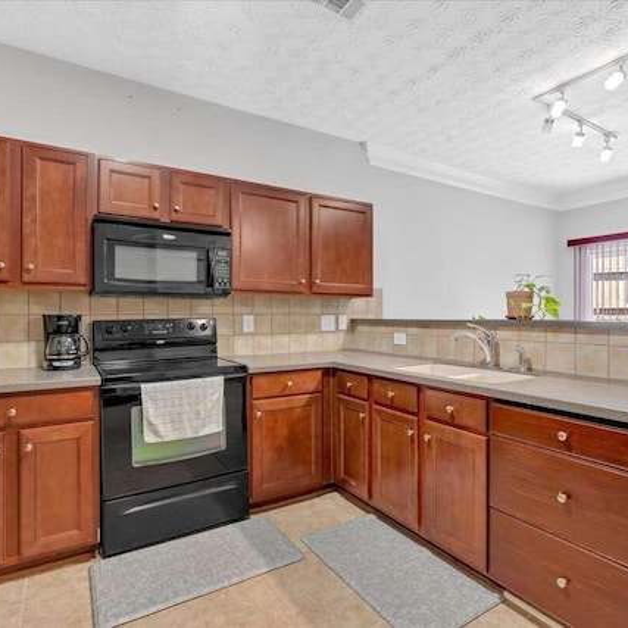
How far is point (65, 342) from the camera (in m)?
2.312
